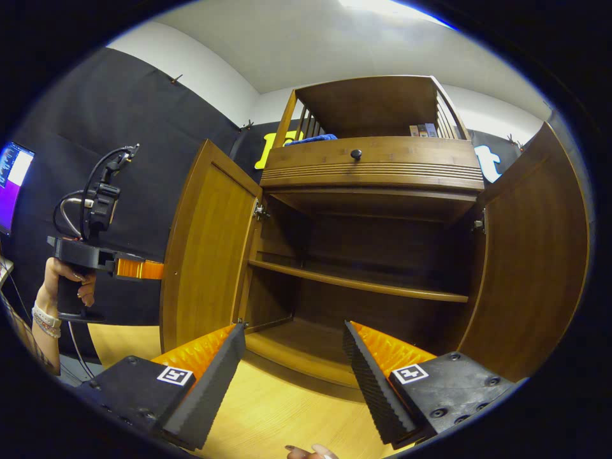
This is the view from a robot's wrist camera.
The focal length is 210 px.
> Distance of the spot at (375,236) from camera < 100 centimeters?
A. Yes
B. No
A
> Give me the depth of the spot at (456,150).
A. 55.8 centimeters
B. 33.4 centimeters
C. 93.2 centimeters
B
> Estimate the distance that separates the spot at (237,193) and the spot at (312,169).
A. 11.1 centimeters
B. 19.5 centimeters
B
